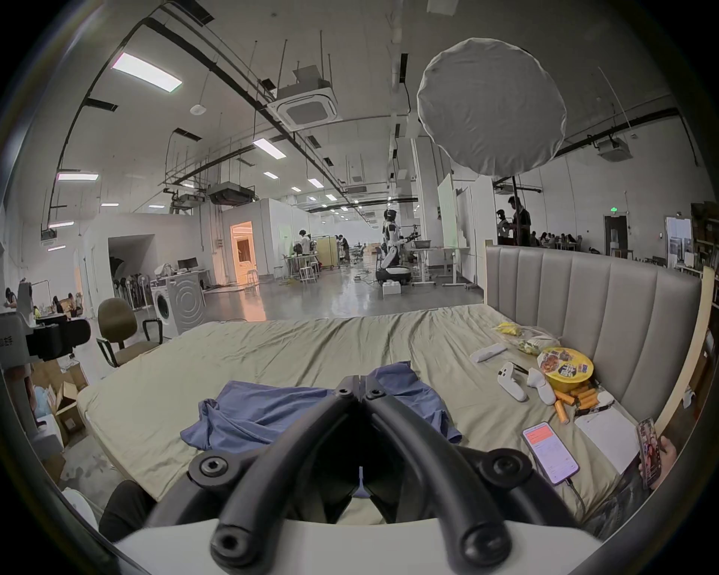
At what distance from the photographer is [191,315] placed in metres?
2.29

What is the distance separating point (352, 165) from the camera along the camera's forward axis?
7538 mm

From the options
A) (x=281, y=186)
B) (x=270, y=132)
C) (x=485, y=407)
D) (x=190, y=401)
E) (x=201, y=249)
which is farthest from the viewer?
(x=281, y=186)

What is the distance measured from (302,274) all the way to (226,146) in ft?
17.27

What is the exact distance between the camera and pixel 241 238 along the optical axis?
7190 millimetres

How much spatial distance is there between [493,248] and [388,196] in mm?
7289

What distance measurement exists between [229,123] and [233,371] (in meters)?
7.04

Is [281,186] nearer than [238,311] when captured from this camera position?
No

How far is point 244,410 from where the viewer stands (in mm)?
471

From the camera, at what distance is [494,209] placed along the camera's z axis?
222.6 cm

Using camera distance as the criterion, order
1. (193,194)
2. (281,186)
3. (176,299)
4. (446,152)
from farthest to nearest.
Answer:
(281,186), (193,194), (176,299), (446,152)

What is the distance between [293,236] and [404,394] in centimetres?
811.2

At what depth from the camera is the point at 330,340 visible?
0.92 meters

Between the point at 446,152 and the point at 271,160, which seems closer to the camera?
the point at 446,152

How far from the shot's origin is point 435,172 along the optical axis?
17.850ft

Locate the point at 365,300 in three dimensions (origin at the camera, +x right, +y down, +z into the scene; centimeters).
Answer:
(9.3, 21.5, 361.6)

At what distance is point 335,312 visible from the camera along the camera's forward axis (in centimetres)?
314.4

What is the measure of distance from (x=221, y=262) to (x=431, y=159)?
317.70 inches

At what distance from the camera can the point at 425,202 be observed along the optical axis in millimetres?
5625

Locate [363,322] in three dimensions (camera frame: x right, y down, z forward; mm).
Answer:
(17, 184, 1115)

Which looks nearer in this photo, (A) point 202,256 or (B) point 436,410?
(B) point 436,410

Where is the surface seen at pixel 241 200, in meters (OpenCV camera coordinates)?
(-4.300, -3.171, 6.546)

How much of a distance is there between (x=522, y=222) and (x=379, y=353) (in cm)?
410.7
